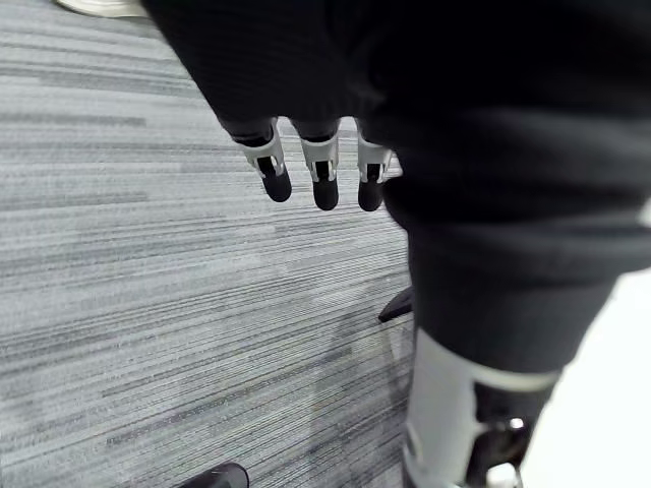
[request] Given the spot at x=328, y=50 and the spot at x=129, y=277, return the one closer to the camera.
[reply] spot at x=328, y=50
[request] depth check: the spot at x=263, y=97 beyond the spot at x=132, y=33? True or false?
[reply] False.
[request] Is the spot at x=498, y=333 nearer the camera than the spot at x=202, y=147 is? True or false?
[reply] True.
